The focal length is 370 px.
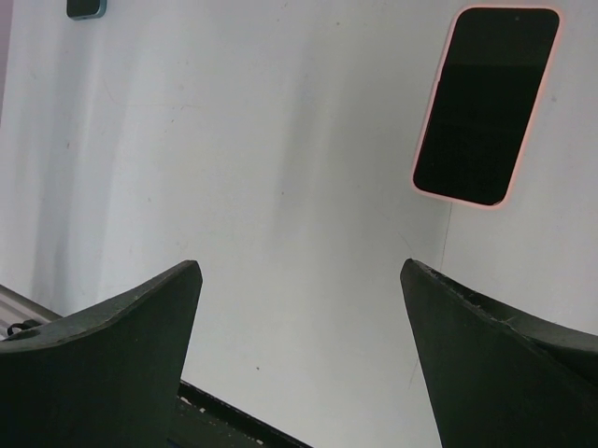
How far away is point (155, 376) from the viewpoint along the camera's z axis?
4.17 inches

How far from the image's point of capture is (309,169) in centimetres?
35.7

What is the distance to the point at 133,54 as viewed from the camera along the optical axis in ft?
1.501

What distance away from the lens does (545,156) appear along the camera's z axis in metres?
0.275

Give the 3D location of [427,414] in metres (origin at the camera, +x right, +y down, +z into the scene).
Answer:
(0.110, 0.168, 0.310)

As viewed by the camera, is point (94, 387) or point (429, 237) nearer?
point (94, 387)

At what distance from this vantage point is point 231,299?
39.5 cm

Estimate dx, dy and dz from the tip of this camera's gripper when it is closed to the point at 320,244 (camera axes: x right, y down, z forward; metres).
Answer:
(0.022, 0.007, 0.202)

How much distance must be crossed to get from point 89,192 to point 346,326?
38.1 cm

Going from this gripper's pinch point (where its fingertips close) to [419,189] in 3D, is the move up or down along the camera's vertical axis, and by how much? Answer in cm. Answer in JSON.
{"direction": "up", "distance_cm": 4.1}

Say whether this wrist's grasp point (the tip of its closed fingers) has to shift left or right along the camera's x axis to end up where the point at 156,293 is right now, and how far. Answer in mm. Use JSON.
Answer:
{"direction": "left", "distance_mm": 40}

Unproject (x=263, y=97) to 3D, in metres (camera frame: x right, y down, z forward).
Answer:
(-0.036, -0.124, 0.381)

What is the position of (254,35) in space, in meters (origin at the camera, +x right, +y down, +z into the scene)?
(-0.045, -0.189, 0.385)

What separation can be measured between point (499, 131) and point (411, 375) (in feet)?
0.699

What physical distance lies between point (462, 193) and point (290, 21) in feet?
0.771

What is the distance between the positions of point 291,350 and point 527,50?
32.3 cm

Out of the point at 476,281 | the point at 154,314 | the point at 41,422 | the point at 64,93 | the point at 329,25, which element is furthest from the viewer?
the point at 64,93

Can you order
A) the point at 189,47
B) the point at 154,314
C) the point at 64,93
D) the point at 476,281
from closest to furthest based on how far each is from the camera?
the point at 154,314, the point at 476,281, the point at 189,47, the point at 64,93

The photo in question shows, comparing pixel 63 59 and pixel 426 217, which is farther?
pixel 63 59

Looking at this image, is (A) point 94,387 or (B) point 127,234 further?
(B) point 127,234

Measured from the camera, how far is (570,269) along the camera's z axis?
267 millimetres

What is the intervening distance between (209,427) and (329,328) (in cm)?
19.0

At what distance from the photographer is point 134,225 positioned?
457mm

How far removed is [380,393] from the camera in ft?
1.072

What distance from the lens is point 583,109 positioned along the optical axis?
10.43 inches

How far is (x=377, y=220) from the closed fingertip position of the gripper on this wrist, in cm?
19.4

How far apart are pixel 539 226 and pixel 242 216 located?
267mm
